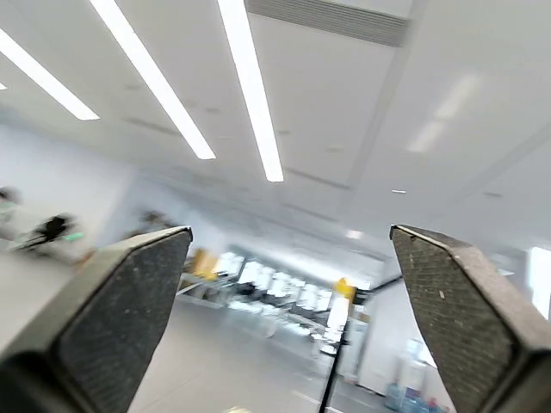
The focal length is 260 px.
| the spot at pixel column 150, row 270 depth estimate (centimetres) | 7.3 |
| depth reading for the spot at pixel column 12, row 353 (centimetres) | 4.5 |
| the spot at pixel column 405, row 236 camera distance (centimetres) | 8.9 |
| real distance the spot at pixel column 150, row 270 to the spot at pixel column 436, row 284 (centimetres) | 7.9 |
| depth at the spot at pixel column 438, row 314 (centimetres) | 7.0 |
